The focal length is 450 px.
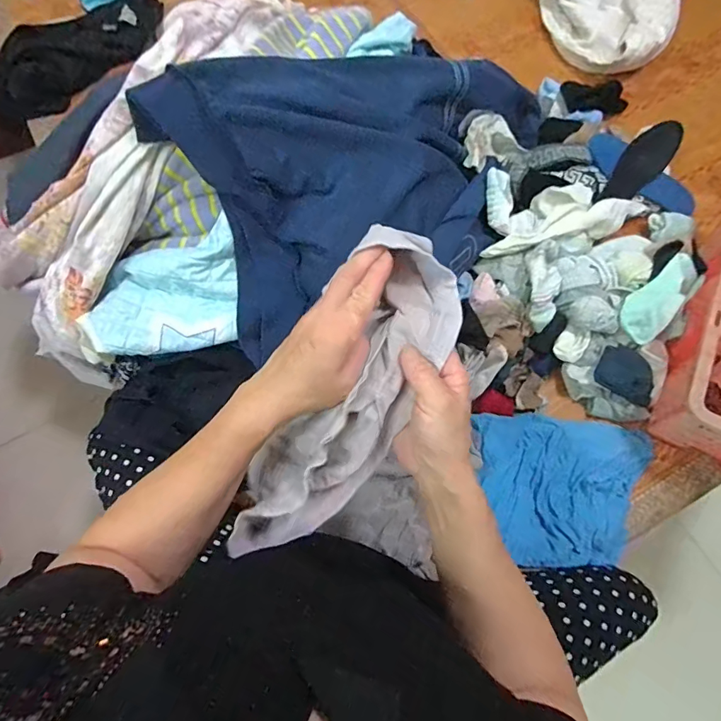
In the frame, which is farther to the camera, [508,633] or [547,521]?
[547,521]

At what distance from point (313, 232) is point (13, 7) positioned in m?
1.019

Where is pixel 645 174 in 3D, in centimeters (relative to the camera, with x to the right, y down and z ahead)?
(52.0, -33.9, 81.6)

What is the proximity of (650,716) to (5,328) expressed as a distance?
199.4 cm

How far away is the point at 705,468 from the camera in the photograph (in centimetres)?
67.1

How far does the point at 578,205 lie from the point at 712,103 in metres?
0.525

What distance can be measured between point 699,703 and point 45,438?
1.766 m

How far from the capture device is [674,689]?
45.67 inches

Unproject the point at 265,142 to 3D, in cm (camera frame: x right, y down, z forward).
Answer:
(-12.4, -28.6, 58.5)

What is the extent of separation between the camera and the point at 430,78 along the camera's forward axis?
0.688 metres

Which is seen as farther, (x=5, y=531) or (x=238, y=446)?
(x=5, y=531)

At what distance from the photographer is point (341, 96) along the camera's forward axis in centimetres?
63.5

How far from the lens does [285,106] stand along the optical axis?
0.595 metres

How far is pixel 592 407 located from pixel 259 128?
63.7cm

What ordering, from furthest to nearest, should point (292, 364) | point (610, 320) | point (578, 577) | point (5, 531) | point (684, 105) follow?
point (5, 531) → point (684, 105) → point (610, 320) → point (578, 577) → point (292, 364)

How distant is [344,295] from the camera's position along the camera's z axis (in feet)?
1.153

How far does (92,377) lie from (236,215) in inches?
16.90

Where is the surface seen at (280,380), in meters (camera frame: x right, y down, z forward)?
(-0.061, 0.016, 0.345)

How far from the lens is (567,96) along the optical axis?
908 mm

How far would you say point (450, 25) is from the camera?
3.420ft

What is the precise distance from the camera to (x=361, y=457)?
386 millimetres

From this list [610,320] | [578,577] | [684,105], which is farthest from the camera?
[684,105]

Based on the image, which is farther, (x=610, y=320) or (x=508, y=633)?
(x=610, y=320)
